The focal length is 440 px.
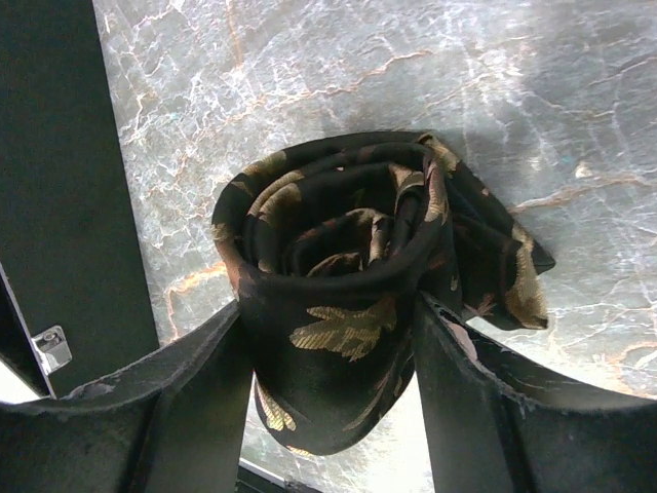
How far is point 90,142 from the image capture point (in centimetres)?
24.1

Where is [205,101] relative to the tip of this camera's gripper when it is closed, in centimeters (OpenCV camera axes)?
(-5.7, -8.4, 5.1)

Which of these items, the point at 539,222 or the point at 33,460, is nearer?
the point at 33,460

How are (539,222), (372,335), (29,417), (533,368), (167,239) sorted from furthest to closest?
(167,239) > (539,222) > (372,335) > (533,368) > (29,417)

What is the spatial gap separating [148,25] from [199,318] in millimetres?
171

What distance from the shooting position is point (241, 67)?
0.591 feet

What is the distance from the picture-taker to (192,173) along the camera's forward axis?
0.23 m

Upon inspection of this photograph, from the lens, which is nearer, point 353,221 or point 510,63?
point 510,63

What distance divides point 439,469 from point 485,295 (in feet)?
0.18

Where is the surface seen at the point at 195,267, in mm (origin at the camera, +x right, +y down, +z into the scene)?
(-79, 12, 265)

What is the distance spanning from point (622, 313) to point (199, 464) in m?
0.13

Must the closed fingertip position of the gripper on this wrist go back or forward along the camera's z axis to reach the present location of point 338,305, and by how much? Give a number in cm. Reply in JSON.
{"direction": "back", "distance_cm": 4.2}

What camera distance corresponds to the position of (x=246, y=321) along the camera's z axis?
0.391ft

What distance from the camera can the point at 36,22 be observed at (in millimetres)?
200

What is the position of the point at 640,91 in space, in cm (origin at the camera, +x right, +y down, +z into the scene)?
(7.9, -3.9, 10.9)

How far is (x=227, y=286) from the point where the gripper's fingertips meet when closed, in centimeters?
12.0

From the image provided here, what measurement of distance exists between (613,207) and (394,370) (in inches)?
3.05

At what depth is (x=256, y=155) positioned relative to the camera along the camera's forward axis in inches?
7.74

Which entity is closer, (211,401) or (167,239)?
(211,401)

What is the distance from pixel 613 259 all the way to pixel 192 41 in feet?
0.59

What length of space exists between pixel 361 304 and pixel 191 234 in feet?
0.56

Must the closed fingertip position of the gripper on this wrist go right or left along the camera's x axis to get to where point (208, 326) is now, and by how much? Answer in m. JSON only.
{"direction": "left", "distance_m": 0.032}

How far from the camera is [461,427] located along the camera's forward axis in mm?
91

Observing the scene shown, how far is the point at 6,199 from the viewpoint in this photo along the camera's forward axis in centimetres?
21.6

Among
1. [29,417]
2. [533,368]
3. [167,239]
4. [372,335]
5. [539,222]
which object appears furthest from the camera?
[167,239]

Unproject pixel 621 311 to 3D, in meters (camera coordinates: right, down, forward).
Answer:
(0.091, 0.020, 0.134)

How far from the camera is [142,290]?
0.31 meters
